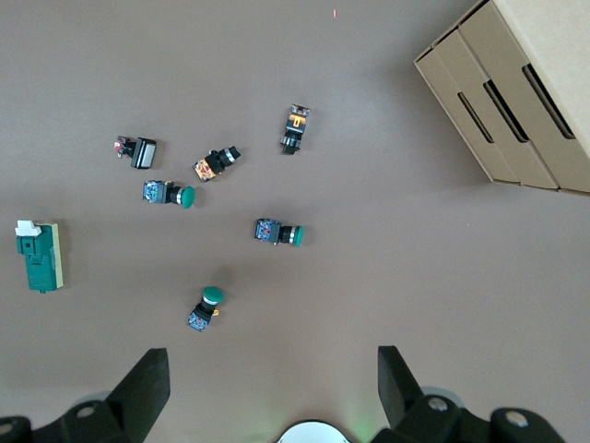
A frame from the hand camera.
Question: Say the depth of the point at (501,74). Answer in inches. Digits only.
Answer: 15.2

Question: How far apart, point to point, are the point at (25,320) and the point at (347,353) in inches? Digits only.
Answer: 24.5

Question: Does the point at (347,353) lie beyond 20 inches of the camera?
Answer: Yep

